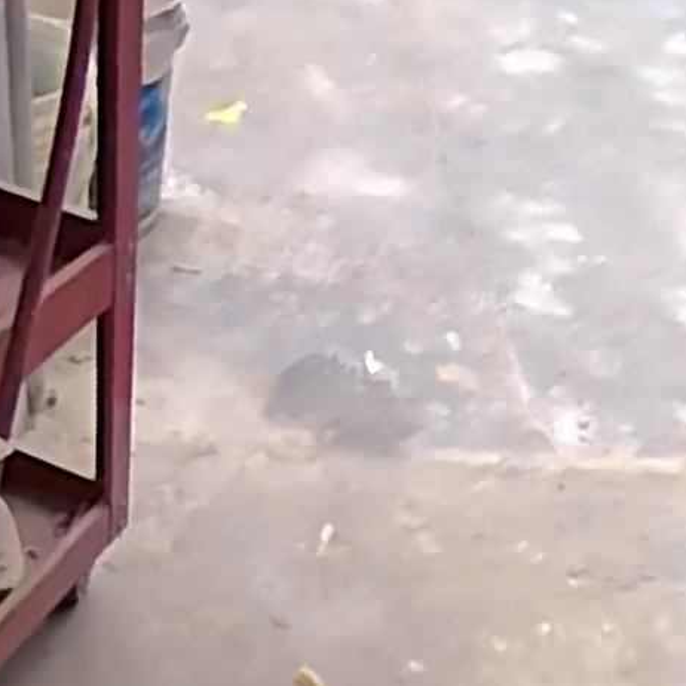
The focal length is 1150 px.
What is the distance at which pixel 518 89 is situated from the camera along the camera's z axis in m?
2.64

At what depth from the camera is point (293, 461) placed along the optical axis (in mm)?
1530

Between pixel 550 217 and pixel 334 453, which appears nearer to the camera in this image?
pixel 334 453

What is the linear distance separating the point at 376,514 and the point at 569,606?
0.25 meters

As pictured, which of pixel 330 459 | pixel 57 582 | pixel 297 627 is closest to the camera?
pixel 57 582

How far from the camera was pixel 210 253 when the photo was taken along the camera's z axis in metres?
1.91

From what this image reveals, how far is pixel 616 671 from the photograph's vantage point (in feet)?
4.22

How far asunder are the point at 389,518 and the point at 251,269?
0.58 meters

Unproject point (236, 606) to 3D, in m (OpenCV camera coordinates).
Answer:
(-0.117, 0.293, 1.256)

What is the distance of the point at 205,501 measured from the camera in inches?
54.87

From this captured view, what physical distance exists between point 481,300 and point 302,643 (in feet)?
2.82

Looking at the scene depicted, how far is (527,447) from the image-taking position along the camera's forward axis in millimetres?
1598

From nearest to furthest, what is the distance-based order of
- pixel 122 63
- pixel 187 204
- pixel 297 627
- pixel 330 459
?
pixel 122 63 → pixel 297 627 → pixel 330 459 → pixel 187 204

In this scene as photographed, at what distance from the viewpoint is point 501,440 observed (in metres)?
1.61

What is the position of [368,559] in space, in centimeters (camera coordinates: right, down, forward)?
(3.2, 25.9, 137.0)

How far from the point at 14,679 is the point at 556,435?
83.3cm

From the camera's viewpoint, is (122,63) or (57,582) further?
(57,582)

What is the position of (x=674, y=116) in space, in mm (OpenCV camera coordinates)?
(761, -514, 2840)

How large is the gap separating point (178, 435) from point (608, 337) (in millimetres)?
774

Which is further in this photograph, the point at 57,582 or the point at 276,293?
the point at 276,293

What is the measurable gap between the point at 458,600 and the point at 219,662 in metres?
0.31

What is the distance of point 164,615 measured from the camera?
123.6 centimetres

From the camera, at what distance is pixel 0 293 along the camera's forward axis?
3.215 ft
